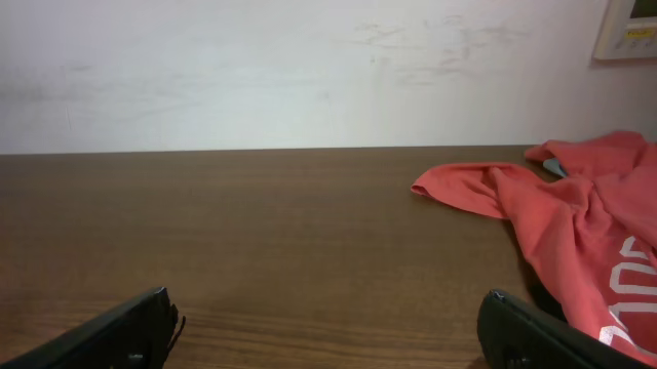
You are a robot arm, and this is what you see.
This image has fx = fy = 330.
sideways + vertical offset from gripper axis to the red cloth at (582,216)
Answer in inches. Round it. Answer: right: 10 in; down: 4 in
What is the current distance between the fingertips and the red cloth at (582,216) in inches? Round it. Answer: roughly 14 in
